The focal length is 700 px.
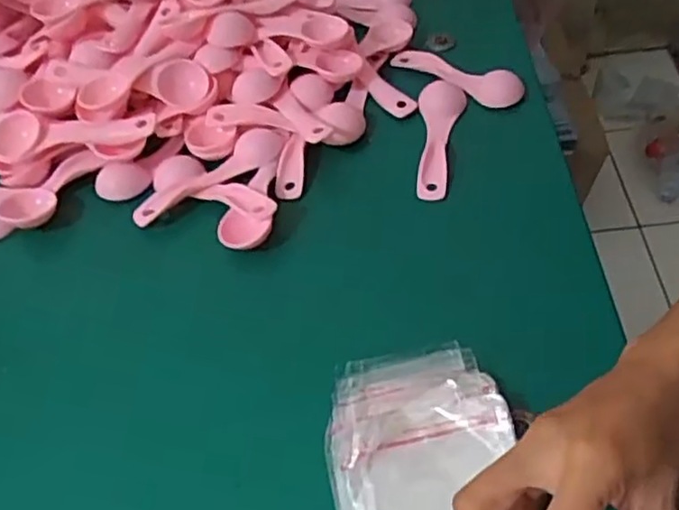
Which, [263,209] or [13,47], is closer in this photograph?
[263,209]

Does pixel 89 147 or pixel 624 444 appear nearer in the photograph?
pixel 624 444

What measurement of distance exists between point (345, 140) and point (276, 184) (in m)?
0.058

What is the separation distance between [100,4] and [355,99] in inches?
8.34

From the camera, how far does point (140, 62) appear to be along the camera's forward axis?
52.7 centimetres

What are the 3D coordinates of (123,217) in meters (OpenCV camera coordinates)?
(-0.143, -0.026, 0.491)

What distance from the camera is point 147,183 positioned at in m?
0.513

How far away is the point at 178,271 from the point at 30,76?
0.205 meters

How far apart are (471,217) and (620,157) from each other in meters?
1.012

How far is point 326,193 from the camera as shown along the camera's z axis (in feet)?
1.548

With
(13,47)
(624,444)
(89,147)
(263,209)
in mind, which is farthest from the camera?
(13,47)

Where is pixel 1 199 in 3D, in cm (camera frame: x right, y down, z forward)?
(-22.7, -3.9, 50.6)

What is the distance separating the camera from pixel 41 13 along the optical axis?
1.830 feet

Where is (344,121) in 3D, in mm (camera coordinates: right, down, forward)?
(5, -95, 491)

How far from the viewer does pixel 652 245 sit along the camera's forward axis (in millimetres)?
1340

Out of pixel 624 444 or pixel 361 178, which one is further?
pixel 361 178

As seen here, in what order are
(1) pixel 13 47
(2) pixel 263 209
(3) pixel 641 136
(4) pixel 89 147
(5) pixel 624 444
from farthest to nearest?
(3) pixel 641 136, (1) pixel 13 47, (4) pixel 89 147, (2) pixel 263 209, (5) pixel 624 444

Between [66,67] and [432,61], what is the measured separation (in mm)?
268

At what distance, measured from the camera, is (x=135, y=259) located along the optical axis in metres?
0.471

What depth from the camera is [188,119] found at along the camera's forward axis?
1.701 ft

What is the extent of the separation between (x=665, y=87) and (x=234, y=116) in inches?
51.84

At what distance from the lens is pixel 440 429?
35.3 cm

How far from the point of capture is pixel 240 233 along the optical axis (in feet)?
1.482
